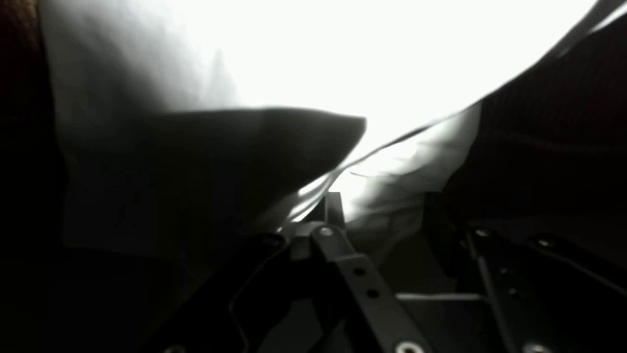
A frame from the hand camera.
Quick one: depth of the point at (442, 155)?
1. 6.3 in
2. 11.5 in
1. 6.3 in
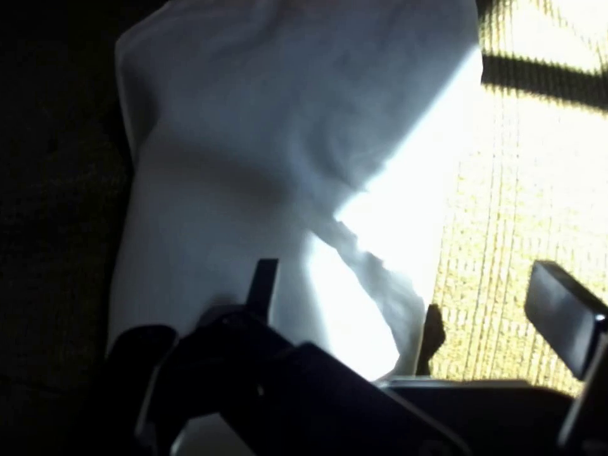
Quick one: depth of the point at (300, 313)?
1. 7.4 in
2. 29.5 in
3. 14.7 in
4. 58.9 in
1. 7.4 in
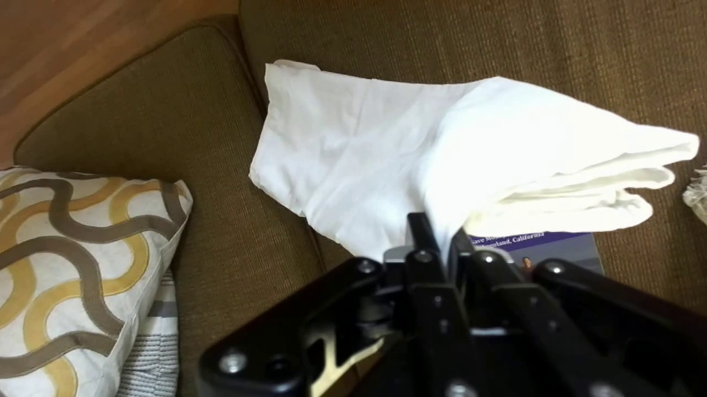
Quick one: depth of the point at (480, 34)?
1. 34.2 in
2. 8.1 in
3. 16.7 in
3. 16.7 in
